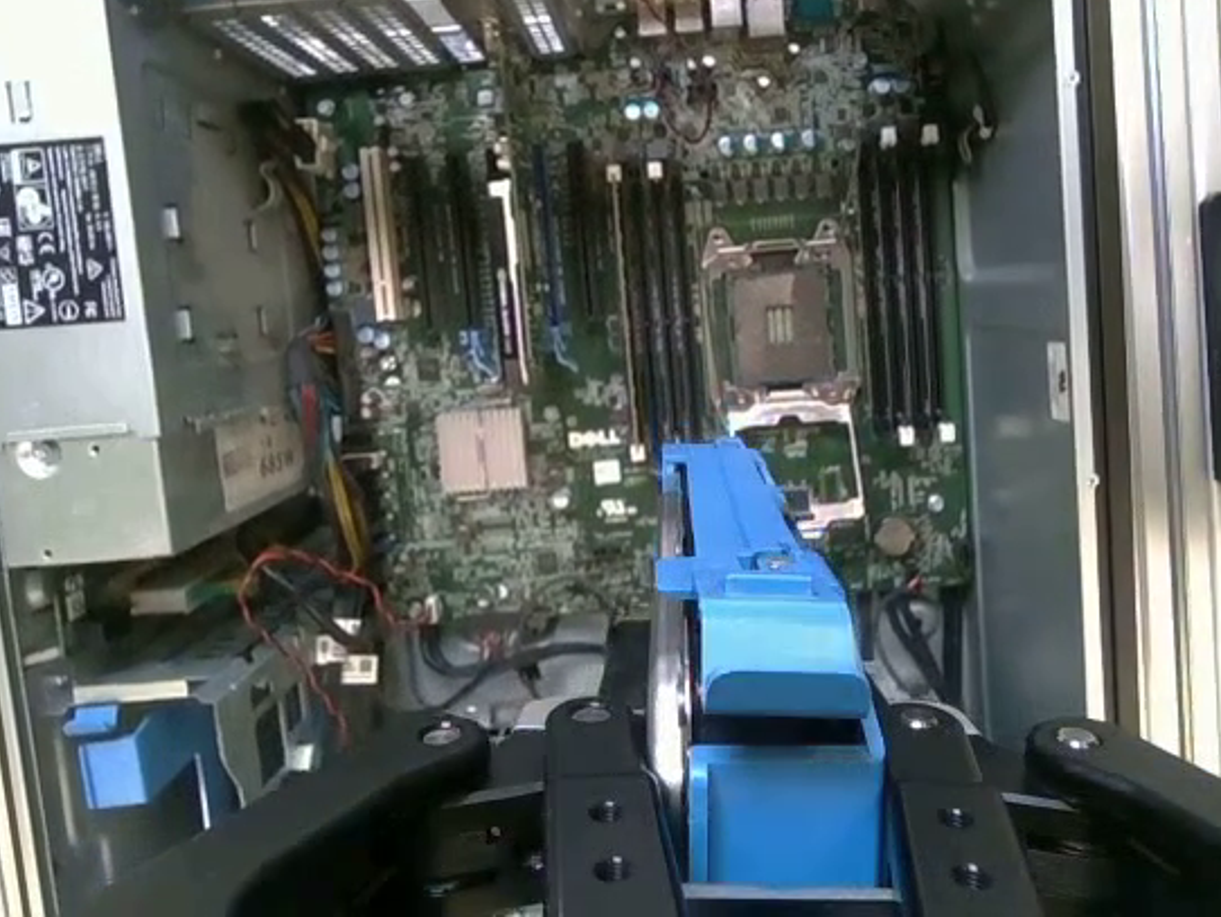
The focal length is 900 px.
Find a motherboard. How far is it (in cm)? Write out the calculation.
Location: (620, 251)
Edges: (338, 346), (956, 278)
Size in pixels = √((956 − 338)² + (346 − 278)²) = 622 px
True size ≈ 31.9 cm
Distance from the camera = focal length × true size / size in pixels = 900 × 31.9 / 622 = 46.2 cm
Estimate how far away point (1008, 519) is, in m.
0.42
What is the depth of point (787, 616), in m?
0.11
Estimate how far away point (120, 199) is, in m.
0.31
